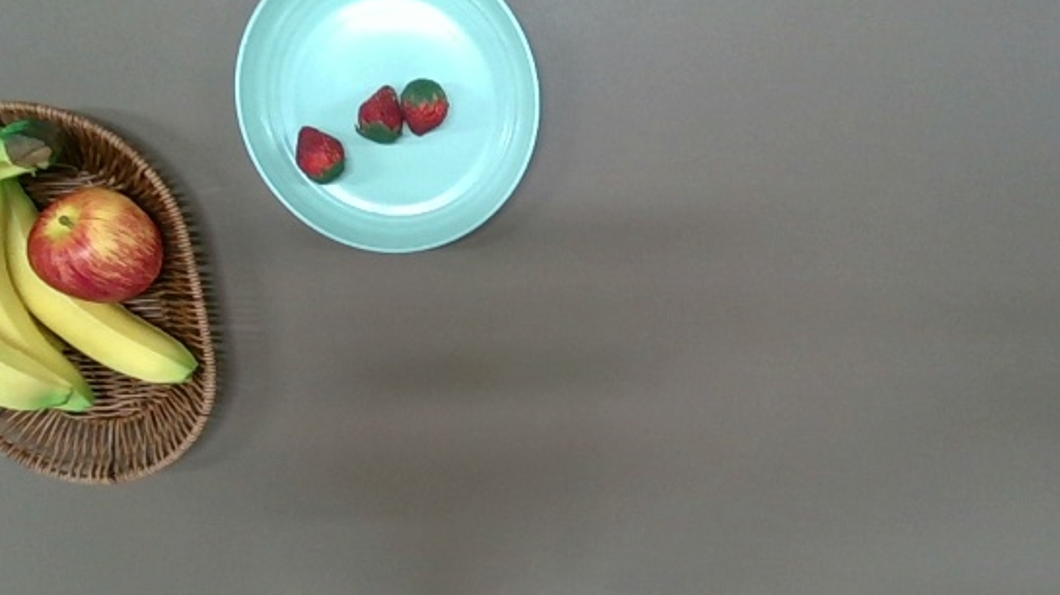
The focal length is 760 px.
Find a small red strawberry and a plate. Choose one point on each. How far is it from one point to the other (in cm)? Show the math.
Small red strawberry: pixel (423, 102), depth ≈ 49.3 cm
Plate: pixel (372, 14), depth ≈ 49.3 cm
Difference across the image ≈ 6.7 cm
Depth difference = 49.3 - 49.3 = 0.0 cm
Straight-line distance = √(difference across the image² + depth difference²) = √(6.7² + 0.0²) = 6.7 cm
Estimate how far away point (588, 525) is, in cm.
63.3
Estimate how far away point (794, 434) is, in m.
0.607
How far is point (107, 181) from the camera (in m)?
0.525
